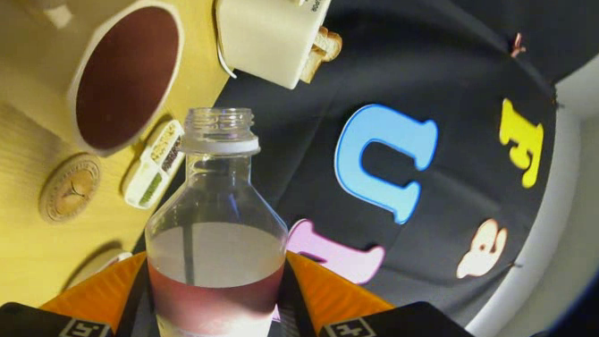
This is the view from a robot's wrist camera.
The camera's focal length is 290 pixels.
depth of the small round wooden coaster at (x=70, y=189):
0.206 meters.
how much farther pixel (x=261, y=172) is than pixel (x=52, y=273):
0.498 meters.
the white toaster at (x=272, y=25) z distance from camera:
0.368 meters.
